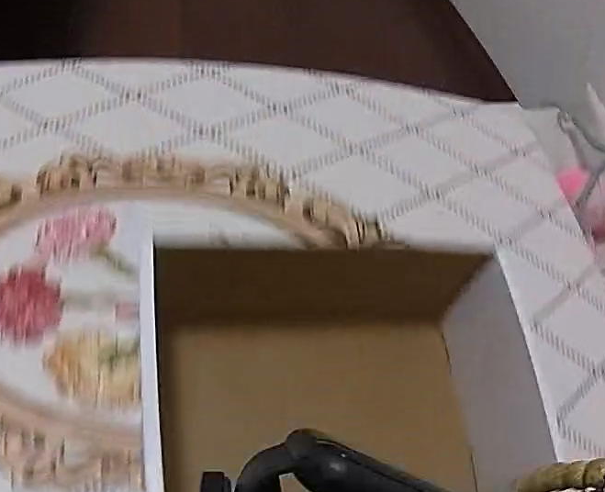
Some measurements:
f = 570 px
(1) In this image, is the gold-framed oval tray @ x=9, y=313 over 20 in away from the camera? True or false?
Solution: False
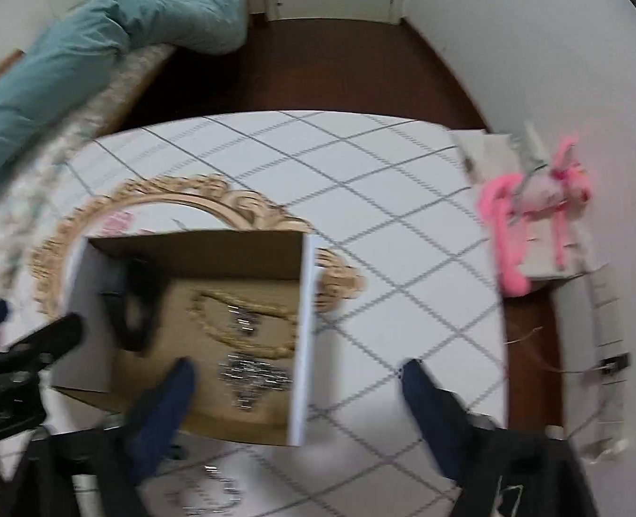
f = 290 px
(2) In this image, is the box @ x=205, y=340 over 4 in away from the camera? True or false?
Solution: True
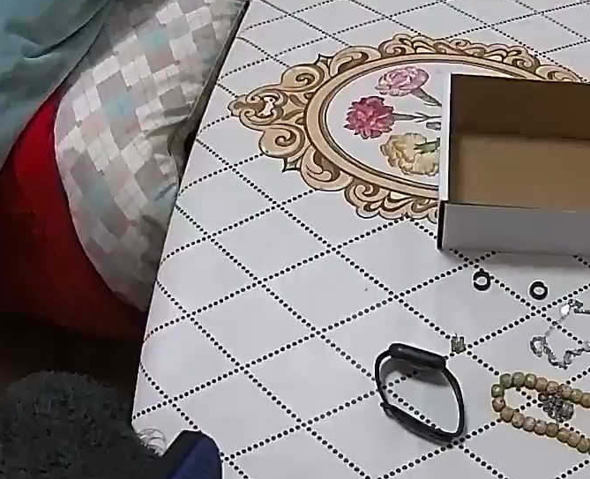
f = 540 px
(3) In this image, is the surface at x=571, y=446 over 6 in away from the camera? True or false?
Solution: True
